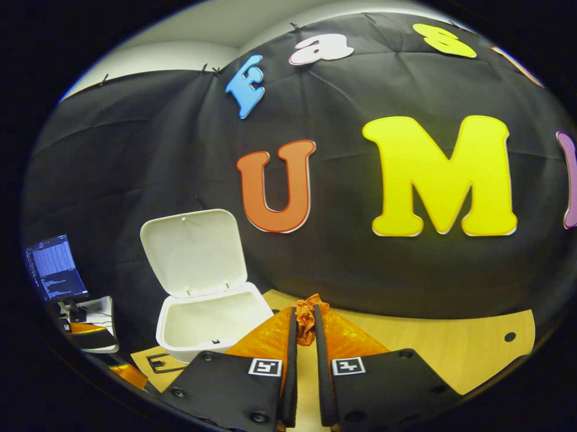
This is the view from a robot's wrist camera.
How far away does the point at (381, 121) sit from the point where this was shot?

About 37.2 cm.

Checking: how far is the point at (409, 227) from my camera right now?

The depth is 37.5 cm.

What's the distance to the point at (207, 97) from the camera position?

Roughly 85.2 cm.

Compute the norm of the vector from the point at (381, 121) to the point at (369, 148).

8.8 cm or so.

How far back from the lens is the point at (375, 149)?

Looks like 39.6 cm.

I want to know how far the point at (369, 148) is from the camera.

It's roughly 40.6 cm from the lens.

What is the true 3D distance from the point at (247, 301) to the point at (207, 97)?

Roughly 117.8 cm.

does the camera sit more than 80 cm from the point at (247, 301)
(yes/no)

No

